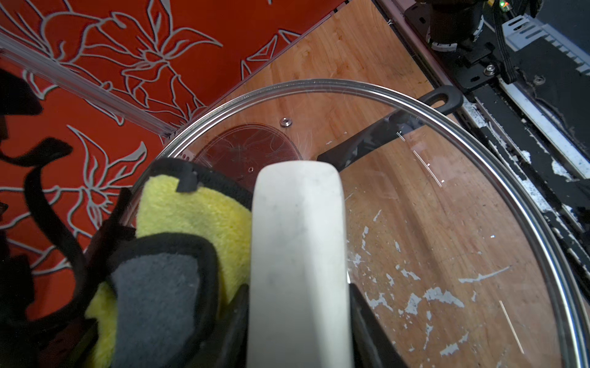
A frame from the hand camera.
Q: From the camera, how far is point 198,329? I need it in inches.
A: 2.8 inches
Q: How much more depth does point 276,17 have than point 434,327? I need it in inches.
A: 11.9 inches
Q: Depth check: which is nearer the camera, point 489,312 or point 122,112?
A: point 489,312
